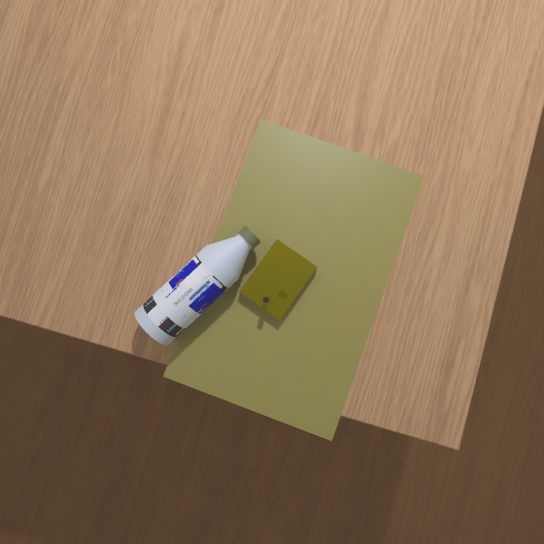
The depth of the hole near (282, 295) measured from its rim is 0.8 centimetres.
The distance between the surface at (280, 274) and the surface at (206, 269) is 10.3 centimetres.
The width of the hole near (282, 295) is 1.3 centimetres.
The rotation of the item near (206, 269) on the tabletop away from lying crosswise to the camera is 43 deg.
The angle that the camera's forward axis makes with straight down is 4 deg.
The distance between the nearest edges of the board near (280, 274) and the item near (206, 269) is 1.3 centimetres.
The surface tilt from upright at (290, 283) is 90 deg.
